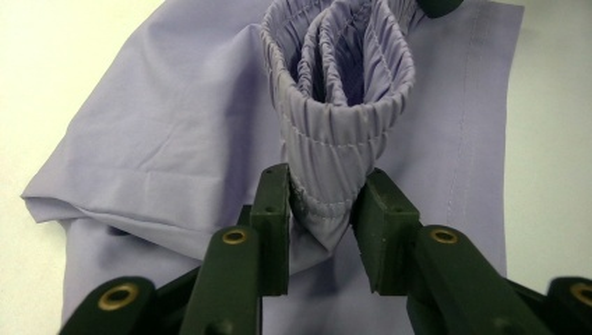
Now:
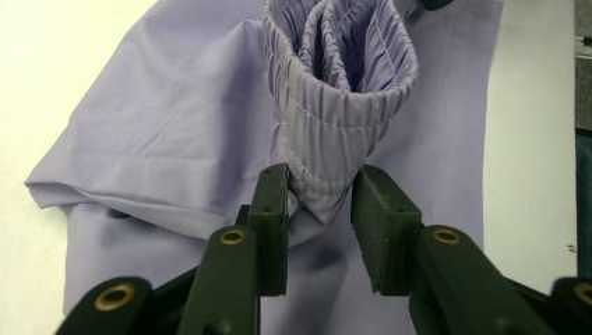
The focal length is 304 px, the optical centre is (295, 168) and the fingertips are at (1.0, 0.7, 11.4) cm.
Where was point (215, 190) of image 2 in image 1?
[219, 210]
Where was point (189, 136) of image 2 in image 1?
[191, 150]
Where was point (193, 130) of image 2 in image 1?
[196, 144]
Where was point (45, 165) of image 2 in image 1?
[41, 178]
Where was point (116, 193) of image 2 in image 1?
[115, 210]
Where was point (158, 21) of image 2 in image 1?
[161, 24]
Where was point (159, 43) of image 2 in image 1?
[161, 49]
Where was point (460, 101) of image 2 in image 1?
[478, 111]
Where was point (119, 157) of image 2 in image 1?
[118, 171]
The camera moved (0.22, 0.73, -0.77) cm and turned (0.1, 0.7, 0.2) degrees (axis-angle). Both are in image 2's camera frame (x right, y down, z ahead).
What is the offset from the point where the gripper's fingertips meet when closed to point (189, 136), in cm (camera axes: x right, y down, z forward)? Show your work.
In image 1: (191, 150)
Lens distortion: small
Corrected for the turn = (191, 150) rotated by (-0.1, -0.7, -0.2) degrees = (187, 151)
Disparity in y = 151 - 136 = 15 px
Pixels from centre = 151 - 168 = -17 px
Depth = (focal length · move down - pixels from centre · move ahead) / disparity = (304 · 0.73 - (-17) · (-0.77)) / 15 = (221.92 - 13.09) / 15 = 208.83 / 15 = 13.9 cm
Right of the camera = (x - centre x) · depth / focal length = (189 - 295) · 13.9 / 304 = -4.8 cm
Down from the camera = (y - centre y) · depth / focal length = (136 - 168) · 13.9 / 304 = -1.5 cm
From the fingertips = (right, down, depth) - fingertips = (-4.8, -1.5, 13.9) - (1.0, 0.7, 11.4) = (-5.8, -2.2, 2.5) cm
If I closed now, would that point be between the fingertips? no
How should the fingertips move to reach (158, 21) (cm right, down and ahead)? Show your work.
In image 1: (161, 24)
Lens distortion: small
Corrected for the turn = (161, 24) rotated by (-0.1, -0.7, -0.2) degrees = (156, 24)
Disparity in y = 24 - 21 = 3 px, too small to triangulate
Depth ≈ 17.1 cm
Right of the camera = (x - centre x) · depth / focal length = (158 - 295) · 17.1 / 304 = -7.7 cm
Down from the camera = (y - centre y) · depth / focal length = (21 - 168) · 17.1 / 304 = -8.3 cm
From the fingertips = (right, down, depth) - fingertips = (-7.7, -8.3, 17.1) - (1.0, 0.7, 11.4) = (-8.7, -9.0, 5.7) cm
If I closed now, would that point be between the fingertips? no
